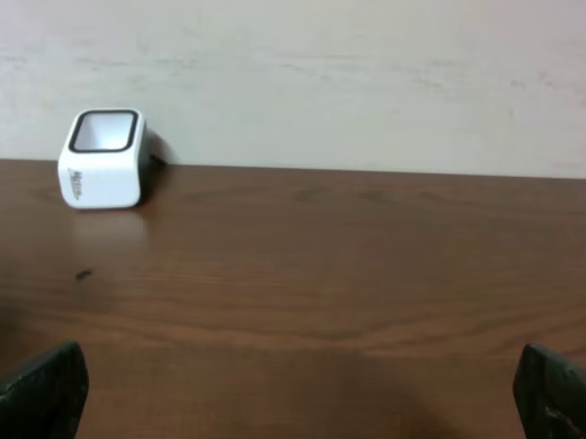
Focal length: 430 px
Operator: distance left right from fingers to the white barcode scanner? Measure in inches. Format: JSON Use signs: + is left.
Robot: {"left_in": 8.4}
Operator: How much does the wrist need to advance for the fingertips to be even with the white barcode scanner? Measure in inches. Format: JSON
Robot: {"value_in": 15.3}
